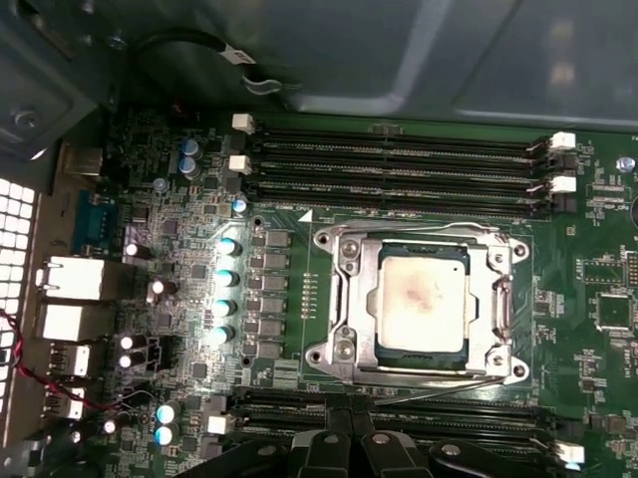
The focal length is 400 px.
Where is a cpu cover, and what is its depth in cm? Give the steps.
Pixel: (361, 300)
Endpoints: (329, 302), (511, 306)
Apparent span = √((511 − 329)² + (306 − 302)²) = 182 px
Real span ≈ 8.4 cm
Depth = focal length × real span / apparent span = 400 × 8.4 / 182 = 18.5 cm
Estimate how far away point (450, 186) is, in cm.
18.9
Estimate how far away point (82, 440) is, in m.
0.173
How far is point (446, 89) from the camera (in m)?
0.171
